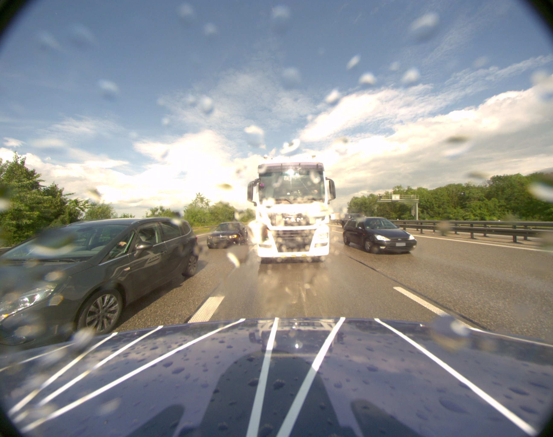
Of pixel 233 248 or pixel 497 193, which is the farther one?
pixel 497 193

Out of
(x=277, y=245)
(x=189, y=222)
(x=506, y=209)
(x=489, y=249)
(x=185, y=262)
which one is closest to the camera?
(x=185, y=262)

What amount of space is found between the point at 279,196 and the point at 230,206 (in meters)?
56.4

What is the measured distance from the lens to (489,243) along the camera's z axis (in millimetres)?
10017

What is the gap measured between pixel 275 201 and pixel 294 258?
2226 millimetres

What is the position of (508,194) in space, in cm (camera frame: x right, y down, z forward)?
(8336, -930, 6997)

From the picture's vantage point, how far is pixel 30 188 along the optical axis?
45.2 feet

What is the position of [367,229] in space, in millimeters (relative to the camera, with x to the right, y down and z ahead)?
(4539, 429, 9840)

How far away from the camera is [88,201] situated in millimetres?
19548

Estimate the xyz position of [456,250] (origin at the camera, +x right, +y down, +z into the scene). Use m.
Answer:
(7.84, 1.29, 8.50)

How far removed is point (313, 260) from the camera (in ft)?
24.4

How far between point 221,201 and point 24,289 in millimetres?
62617

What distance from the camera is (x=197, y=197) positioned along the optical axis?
1977 inches

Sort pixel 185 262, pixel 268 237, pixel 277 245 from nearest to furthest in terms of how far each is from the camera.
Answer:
pixel 185 262 < pixel 277 245 < pixel 268 237

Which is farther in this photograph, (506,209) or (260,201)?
(506,209)

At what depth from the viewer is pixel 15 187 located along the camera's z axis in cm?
1084

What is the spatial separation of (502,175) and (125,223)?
114202 millimetres

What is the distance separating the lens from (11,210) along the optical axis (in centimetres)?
1027

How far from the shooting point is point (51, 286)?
226 centimetres

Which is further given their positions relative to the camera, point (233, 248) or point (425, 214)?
point (425, 214)

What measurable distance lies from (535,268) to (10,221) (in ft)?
73.8

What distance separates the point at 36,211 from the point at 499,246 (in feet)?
83.0

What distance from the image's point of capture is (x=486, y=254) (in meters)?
7.52
